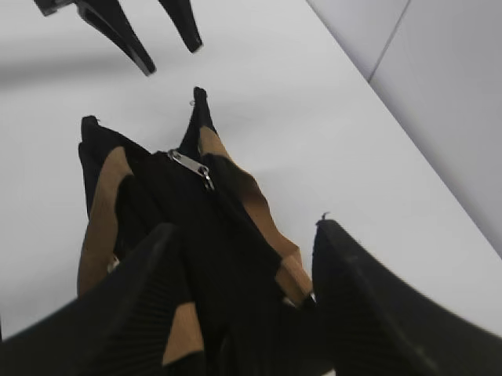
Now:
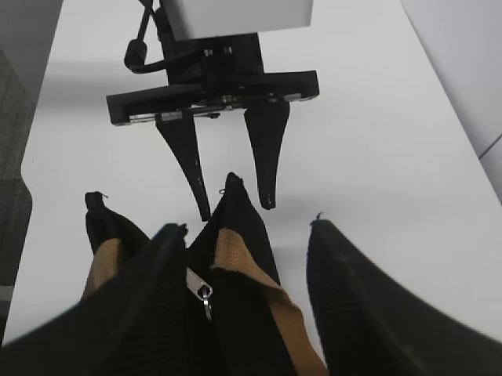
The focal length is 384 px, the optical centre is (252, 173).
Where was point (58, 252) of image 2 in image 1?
[28, 224]
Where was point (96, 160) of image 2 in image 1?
[39, 138]
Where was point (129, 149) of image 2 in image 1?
[70, 123]
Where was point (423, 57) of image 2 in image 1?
[309, 11]
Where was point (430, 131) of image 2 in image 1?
[327, 67]
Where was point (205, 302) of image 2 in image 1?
[207, 177]
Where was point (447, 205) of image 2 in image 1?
[352, 119]
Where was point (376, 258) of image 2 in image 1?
[310, 167]
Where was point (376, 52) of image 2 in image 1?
[271, 11]
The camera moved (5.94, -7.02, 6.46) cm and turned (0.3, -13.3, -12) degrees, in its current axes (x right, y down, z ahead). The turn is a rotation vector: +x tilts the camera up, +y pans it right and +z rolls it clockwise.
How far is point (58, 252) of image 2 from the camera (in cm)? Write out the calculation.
In image 1: (28, 224)
Lens distortion: small
Without the rotation = (28, 224) rotated by (-0.3, 13.3, 12) degrees = (129, 187)
Disparity in x = 129 - 58 = 71 px
Pixels from centre = 129 - 252 = -123 px
Depth = (focal length * move right - pixels from centre * move ahead) / disparity = (384 * 5.94 - (-123) * 6.46) / 71 = (2280.96 - (-794.58)) / 71 = 3075.54 / 71 = 43.3 cm
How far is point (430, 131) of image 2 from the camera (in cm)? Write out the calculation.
In image 1: (327, 67)
Lens distortion: small
Without the rotation = (327, 67) rotated by (-0.3, 13.3, 12) degrees = (448, 90)
Disparity in y = 90 - 131 = -41 px
Pixels from centre = 90 - 173 = -83 px
Depth = (focal length * move down - pixels from centre * move ahead) / disparity = (384 * (-7.02) - (-83) * 6.46) / (-41) = (-2695.68 - (-536.18)) / (-41) = -2159.5 / (-41) = 52.7 cm
